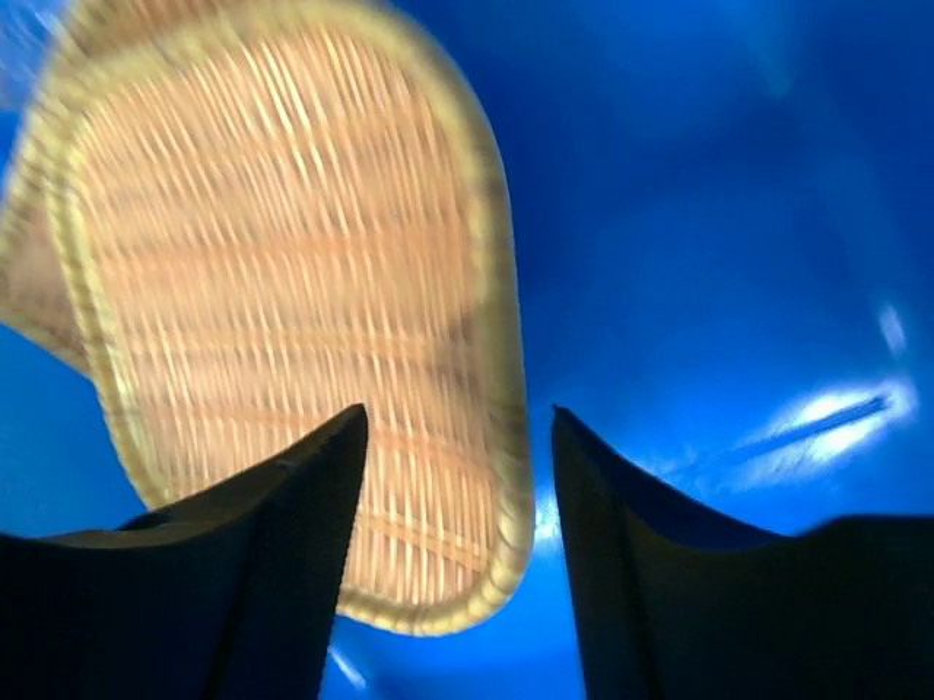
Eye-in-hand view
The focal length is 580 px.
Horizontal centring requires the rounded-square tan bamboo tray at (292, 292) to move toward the right.
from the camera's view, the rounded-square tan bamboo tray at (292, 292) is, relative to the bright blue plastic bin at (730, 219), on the left.
